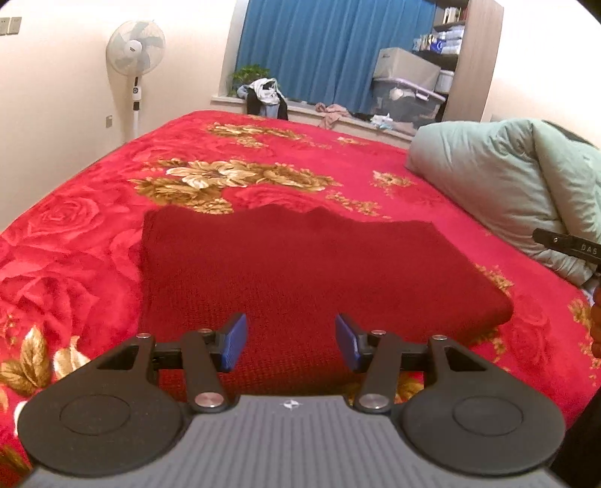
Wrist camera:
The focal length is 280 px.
Weighing the spot at (520, 146) against the spot at (203, 335) for camera distance, the nearer is the spot at (203, 335).
Weighing the spot at (348, 208) against the spot at (237, 53) for camera distance, the nearer is the spot at (348, 208).
Weighing the spot at (501, 176) against the spot at (161, 51) for camera distance, the nearer is the spot at (501, 176).
The actual distance between the spot at (203, 335) and the spot at (161, 51) is close to 2138 mm.
Along the camera's viewing axis, the spot at (396, 25) is 2036 mm out.
Straight-line distance, the spot at (237, 53) to the spot at (396, 25): 1658 mm.
distance from the spot at (348, 208) to the spot at (501, 176) is roughly 611 mm
